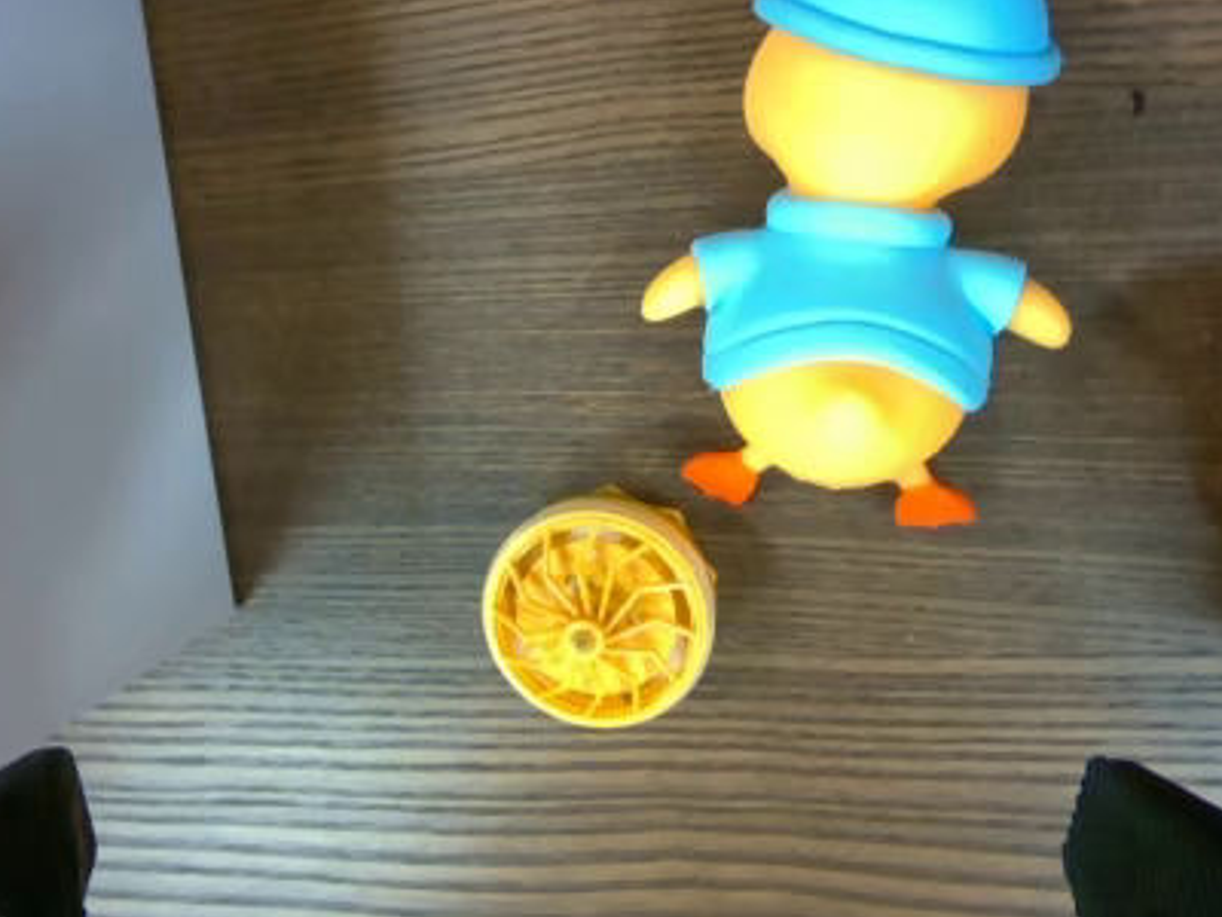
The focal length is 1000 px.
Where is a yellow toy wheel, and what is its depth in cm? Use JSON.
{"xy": [600, 603], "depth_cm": 21.6}
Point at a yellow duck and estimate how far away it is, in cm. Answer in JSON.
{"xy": [856, 313], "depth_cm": 17.4}
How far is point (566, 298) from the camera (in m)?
0.228
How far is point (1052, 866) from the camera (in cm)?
23.2
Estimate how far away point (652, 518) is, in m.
0.218
